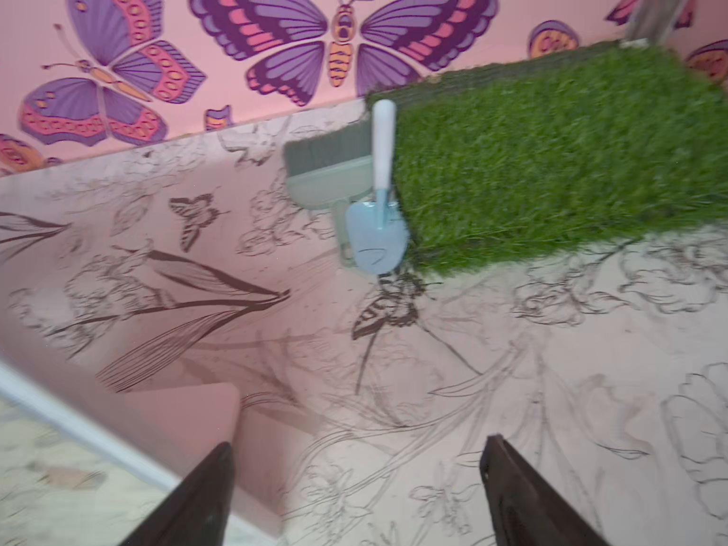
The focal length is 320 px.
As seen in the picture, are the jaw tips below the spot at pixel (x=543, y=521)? No.
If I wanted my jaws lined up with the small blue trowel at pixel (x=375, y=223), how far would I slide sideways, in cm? About 1.3 cm to the right, I think.
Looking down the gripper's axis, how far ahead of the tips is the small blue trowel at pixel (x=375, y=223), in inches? Roughly 10.0 in.
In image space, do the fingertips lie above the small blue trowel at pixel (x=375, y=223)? No.
